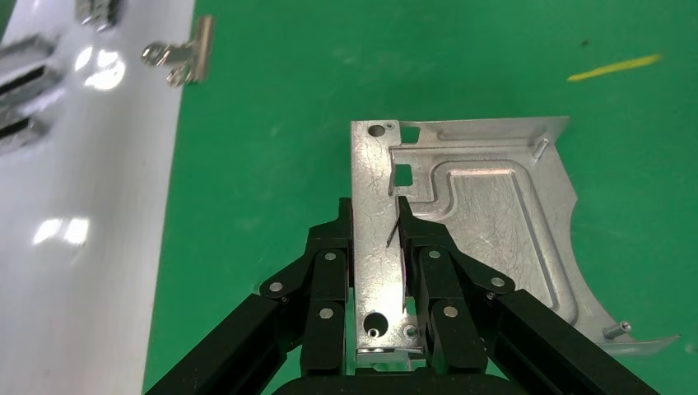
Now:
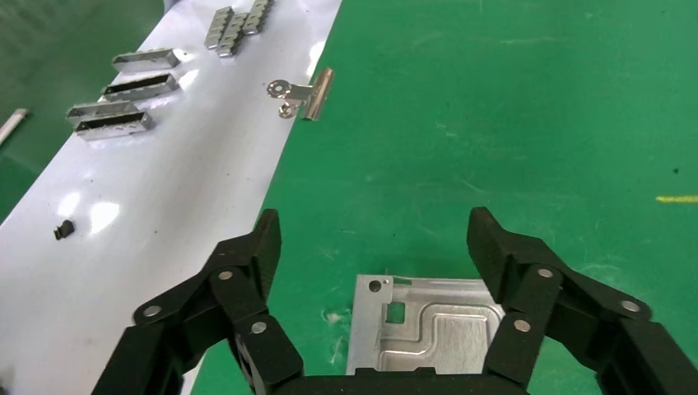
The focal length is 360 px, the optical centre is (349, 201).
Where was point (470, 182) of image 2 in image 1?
[379, 108]
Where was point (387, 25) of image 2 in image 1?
out of view
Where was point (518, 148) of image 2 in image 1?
[424, 57]
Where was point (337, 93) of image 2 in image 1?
[221, 43]
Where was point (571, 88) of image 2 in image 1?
out of view
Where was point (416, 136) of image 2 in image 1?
[314, 71]
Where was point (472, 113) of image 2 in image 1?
[370, 30]
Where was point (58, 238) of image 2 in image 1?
out of view
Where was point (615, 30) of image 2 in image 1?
out of view
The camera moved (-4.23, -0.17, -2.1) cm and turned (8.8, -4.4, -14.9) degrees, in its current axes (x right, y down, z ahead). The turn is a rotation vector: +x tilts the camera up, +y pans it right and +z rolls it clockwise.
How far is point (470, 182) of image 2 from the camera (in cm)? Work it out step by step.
Same point in image 1: (379, 108)
Lens distortion: small
With the camera's turn undone = (379, 108) rotated by (-8.8, 4.4, 14.9) degrees = (421, 178)
Disparity in x = 421 - 470 = -49 px
Pixels from centre = 421 - 349 = 72 px
Depth = (focal length * move right - pixels from centre * move ahead) / disparity = (360 * (-4.23) - 72 * (-2.1)) / (-49) = (-1522.8 - (-151.2)) / (-49) = -1371.6 / (-49) = 28.0 cm
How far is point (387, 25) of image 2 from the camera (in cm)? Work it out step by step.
Same point in image 1: out of view, so can't triangulate
Depth by eye: about 40.7 cm
